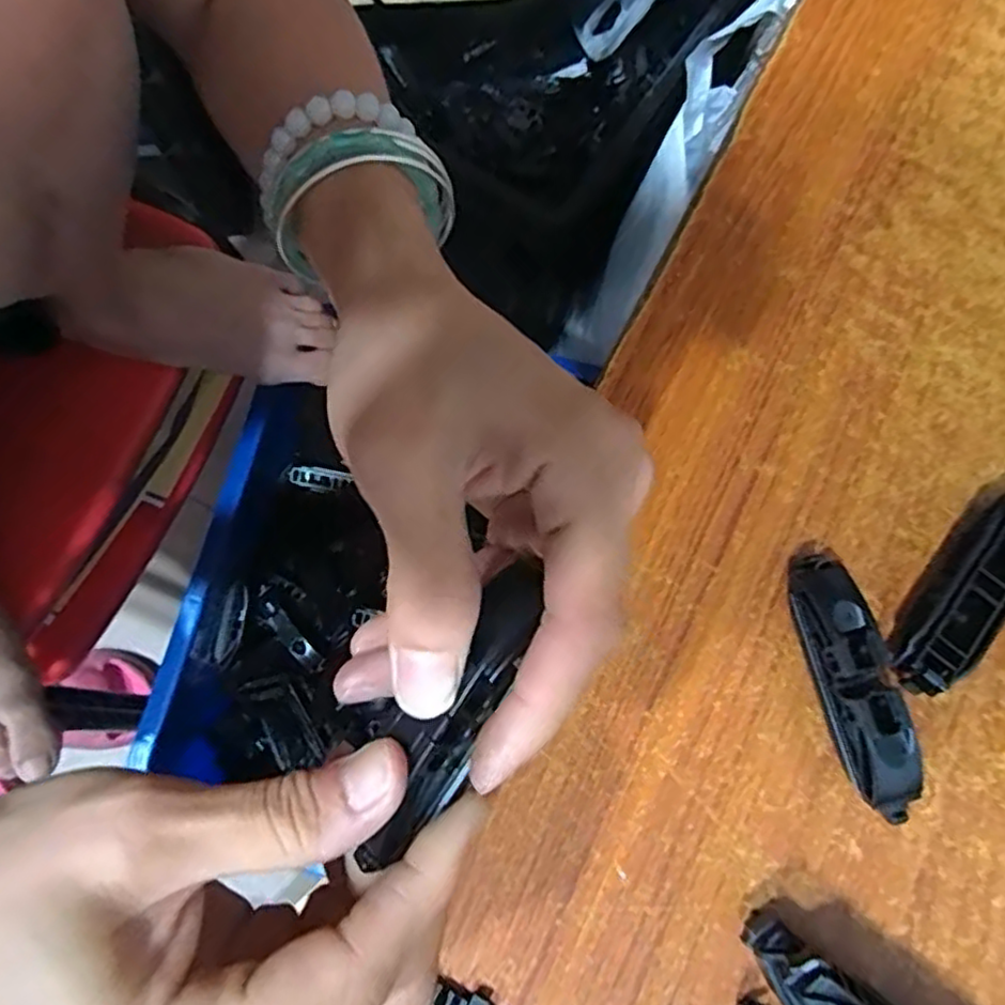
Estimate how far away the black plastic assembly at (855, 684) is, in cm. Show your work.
Edge pixels: (810, 546), (903, 823)
Physical size ≈ 9.1 cm
Apparent size = √((903 - 810)² + (823 - 546)²) = 292 px
Focal length ≈ 700 px
Depth = focal length · physical size / apparent size = 700 · 9.1 / 292 = 21.8 cm
